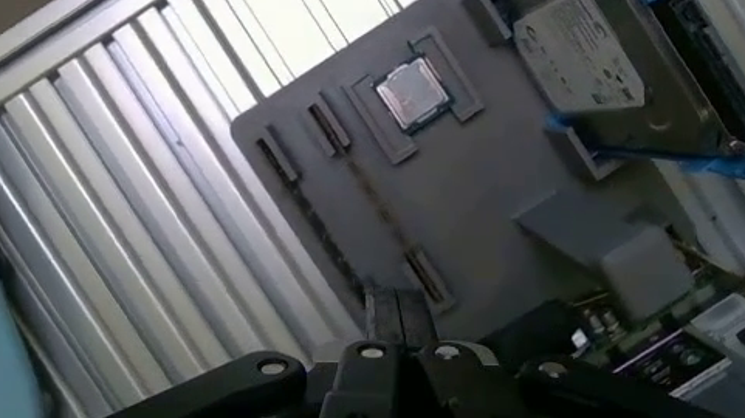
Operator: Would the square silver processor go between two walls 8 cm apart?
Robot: Yes.
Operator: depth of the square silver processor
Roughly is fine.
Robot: About 36 cm.
